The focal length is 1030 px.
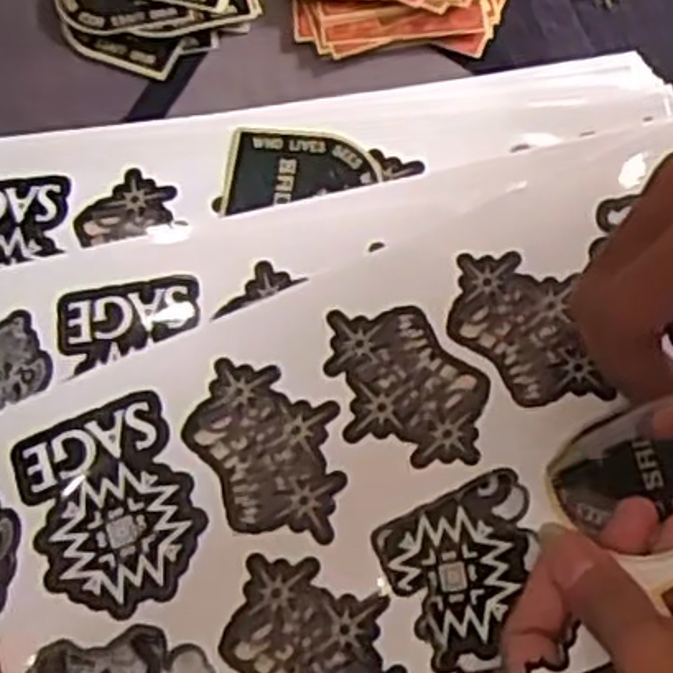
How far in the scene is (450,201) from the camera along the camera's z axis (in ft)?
1.384

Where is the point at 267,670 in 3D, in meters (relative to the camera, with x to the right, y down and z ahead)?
(-0.023, 0.111, 0.357)

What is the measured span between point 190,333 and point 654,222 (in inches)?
7.44

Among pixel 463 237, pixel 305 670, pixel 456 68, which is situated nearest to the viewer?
pixel 305 670

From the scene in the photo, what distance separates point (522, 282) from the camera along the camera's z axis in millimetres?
409

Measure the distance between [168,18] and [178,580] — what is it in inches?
10.49

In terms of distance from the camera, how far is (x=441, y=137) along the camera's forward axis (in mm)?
436

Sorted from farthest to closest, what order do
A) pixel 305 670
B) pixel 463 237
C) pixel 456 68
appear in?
1. pixel 456 68
2. pixel 463 237
3. pixel 305 670

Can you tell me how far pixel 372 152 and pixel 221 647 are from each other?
206 millimetres

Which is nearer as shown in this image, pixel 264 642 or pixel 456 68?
pixel 264 642

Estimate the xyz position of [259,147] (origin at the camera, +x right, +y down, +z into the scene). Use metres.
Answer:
(-0.034, -0.082, 0.443)

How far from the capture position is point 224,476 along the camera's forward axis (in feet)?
1.269

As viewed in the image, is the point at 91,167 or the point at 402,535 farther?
the point at 91,167

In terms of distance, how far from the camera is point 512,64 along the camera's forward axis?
1.535 ft

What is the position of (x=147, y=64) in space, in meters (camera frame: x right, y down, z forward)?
(-0.091, -0.131, 0.489)

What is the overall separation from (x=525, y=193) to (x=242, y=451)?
6.11 inches

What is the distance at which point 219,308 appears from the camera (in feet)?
1.359

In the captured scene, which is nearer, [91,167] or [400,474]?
[400,474]

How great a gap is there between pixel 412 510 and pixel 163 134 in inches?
7.86

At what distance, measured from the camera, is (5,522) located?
38.3cm

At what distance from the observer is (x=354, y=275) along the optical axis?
1.362 ft

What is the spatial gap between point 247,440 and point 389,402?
5.5 cm

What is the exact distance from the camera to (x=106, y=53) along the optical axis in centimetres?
49.3
